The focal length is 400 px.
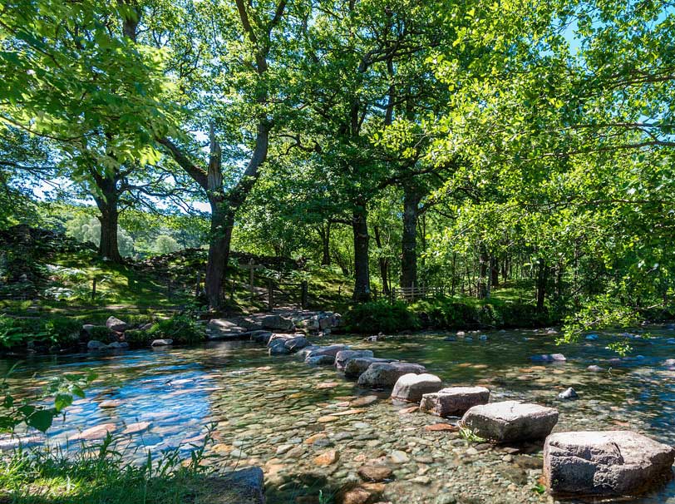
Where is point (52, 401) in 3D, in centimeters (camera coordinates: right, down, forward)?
(-451, 236, 627)

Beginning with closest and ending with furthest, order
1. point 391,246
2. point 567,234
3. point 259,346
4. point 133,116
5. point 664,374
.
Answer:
point 133,116
point 567,234
point 664,374
point 259,346
point 391,246

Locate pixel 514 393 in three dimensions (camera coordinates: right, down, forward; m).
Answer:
(2.91, 2.33, 6.53)

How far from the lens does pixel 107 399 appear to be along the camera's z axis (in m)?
6.46

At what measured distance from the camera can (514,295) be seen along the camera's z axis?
28.1 m

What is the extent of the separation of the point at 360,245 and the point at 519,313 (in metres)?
8.71

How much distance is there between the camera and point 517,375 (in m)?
7.96

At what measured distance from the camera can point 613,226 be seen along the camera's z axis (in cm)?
511

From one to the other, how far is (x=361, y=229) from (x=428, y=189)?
5113 millimetres

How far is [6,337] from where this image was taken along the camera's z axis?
2891 mm

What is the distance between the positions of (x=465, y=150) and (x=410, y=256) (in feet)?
50.2

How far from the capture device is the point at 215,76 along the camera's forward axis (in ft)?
60.5

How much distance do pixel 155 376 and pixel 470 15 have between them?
30.0 feet

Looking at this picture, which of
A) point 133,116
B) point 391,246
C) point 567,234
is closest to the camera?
point 133,116

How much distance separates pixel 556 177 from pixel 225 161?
658 inches

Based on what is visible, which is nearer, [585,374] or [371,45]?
[585,374]

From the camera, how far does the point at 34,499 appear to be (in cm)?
239

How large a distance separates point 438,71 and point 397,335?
10471 mm

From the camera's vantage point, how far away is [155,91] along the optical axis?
3596 millimetres

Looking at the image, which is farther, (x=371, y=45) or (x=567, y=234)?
(x=371, y=45)

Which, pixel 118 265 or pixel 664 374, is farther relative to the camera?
pixel 118 265

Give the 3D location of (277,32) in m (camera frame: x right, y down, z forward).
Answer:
(-3.01, -10.99, 19.81)

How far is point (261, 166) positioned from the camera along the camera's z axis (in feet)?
59.3
